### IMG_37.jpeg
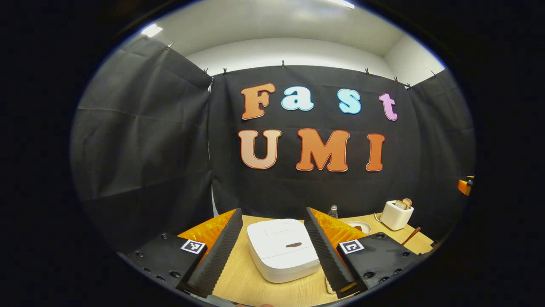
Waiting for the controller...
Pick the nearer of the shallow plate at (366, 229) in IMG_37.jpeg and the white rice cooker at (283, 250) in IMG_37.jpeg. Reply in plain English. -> The white rice cooker is nearer the lens.
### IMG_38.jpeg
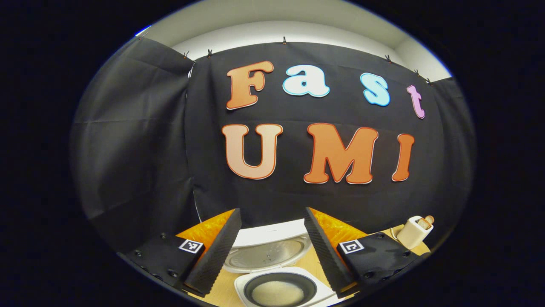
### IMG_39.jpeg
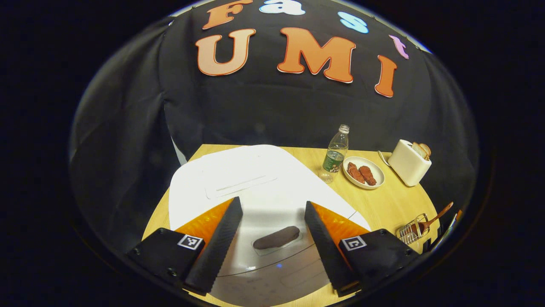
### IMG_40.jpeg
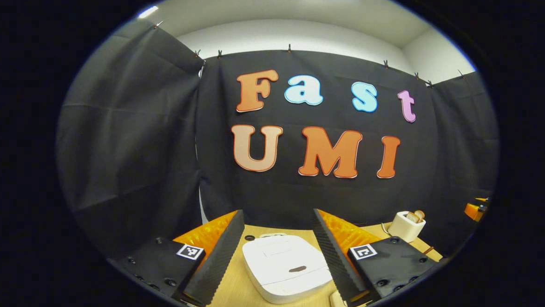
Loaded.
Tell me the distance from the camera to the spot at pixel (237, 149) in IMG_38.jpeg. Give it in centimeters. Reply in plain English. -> About 65.6 cm.
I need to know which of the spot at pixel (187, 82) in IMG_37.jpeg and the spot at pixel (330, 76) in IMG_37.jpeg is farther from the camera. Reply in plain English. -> Looks like the spot at pixel (330, 76) in IMG_37.jpeg.
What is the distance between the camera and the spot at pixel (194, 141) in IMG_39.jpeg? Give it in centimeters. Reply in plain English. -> That's 76.5 cm.
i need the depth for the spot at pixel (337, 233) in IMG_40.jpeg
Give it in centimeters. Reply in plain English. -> 9.4 cm or so.
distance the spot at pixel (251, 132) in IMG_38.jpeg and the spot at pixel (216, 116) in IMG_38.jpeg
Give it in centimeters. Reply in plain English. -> roughly 24.2 cm
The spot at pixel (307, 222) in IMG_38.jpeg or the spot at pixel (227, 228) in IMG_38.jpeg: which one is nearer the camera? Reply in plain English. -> The spot at pixel (227, 228) in IMG_38.jpeg sits closer.
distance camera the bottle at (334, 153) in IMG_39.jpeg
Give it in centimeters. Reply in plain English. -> Around 37.0 cm.
